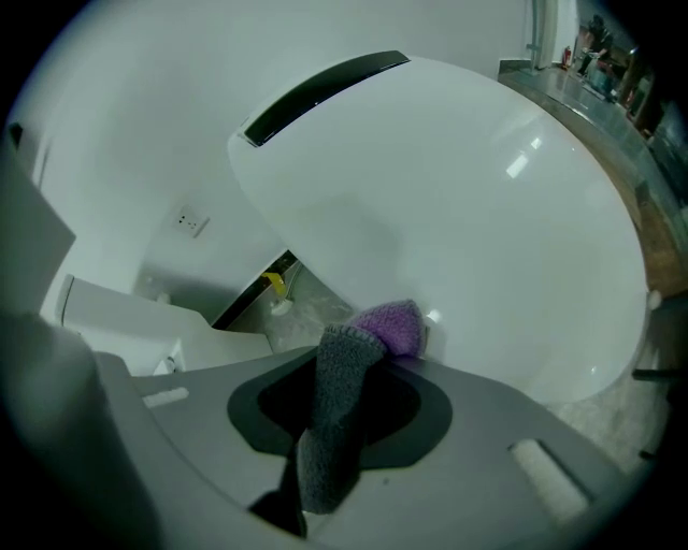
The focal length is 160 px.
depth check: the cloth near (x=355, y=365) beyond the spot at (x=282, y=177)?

No

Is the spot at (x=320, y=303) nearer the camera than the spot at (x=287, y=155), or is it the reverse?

spot at (x=287, y=155)

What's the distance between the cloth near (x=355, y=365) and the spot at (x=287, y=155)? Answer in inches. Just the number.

7.1

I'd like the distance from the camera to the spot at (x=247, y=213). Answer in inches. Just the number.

18.0

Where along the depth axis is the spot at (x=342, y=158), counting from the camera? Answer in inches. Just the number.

4.6

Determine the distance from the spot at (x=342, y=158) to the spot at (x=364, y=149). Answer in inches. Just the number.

0.8

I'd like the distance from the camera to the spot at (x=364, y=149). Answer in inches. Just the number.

4.5

